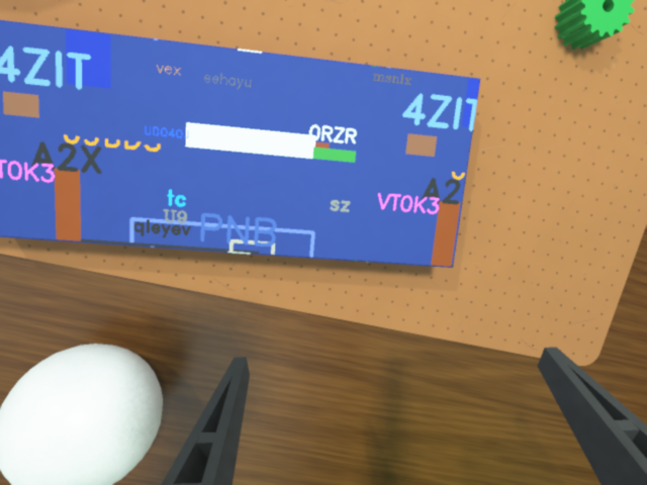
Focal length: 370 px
Query: Relative to my gripper, is the box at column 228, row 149 on the left or the right?
Result: left
Query: I need the approach-axis distance from the fingertips to the point at column 292, row 76. [cm] Round it. Spell it out.
Result: eleven centimetres
Query: Quick one: in the hand's frame, is the gear up or down from the tool line, and how far, in cm? Round it. Spell it out.
Result: eight centimetres up
